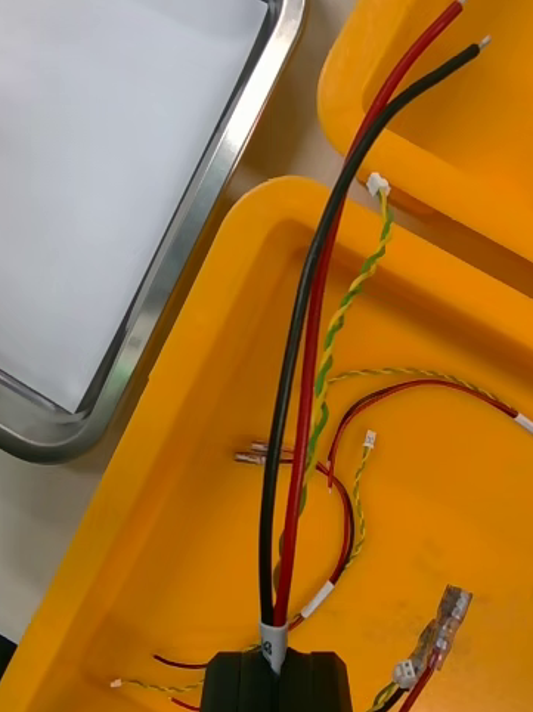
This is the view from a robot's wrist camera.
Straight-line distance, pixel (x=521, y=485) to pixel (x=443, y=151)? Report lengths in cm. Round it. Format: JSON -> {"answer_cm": 16}
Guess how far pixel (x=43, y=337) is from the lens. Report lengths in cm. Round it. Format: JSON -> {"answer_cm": 30}
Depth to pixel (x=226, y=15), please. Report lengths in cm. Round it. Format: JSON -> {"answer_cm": 27}
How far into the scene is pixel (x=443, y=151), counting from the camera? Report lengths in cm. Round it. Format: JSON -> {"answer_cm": 26}
